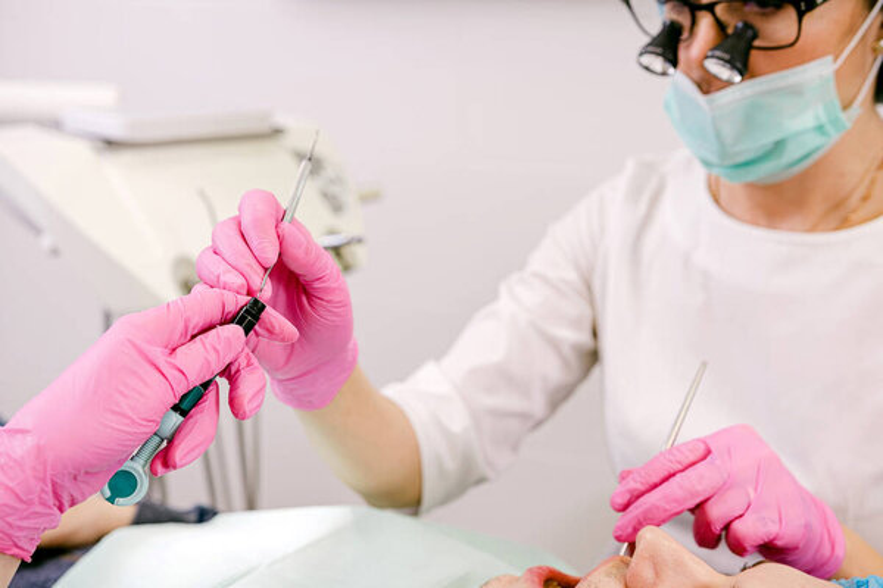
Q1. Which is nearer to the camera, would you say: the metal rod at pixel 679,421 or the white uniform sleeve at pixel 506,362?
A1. The metal rod is closer.

